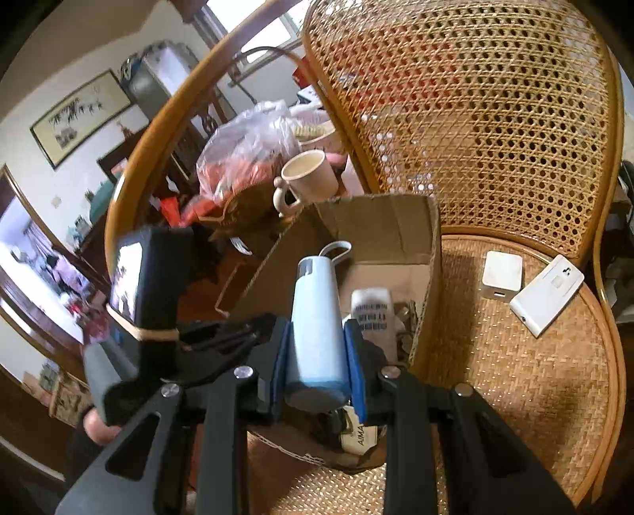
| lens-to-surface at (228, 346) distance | 15.0cm |
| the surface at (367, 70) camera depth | 20.9cm |
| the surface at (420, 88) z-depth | 19.4cm |
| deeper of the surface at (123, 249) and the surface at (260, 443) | the surface at (260, 443) |
